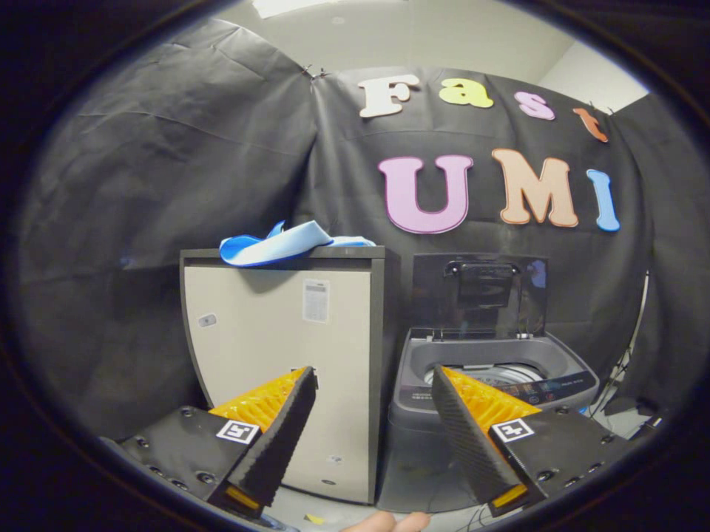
the spot at (x=416, y=334) camera range (centimetres): 54.3
the spot at (x=384, y=239) camera distance (centimetres): 76.7
camera-to-spot at (x=258, y=209) distance (centimetres): 60.6
distance camera to the spot at (x=422, y=236) (centimetres): 72.8
the spot at (x=433, y=360) depth (centimetres): 49.0
Euclidean distance the spot at (x=433, y=360) to the spot at (x=422, y=236) (centimetres): 42.5
the spot at (x=403, y=428) distance from lens (centimetres): 26.4
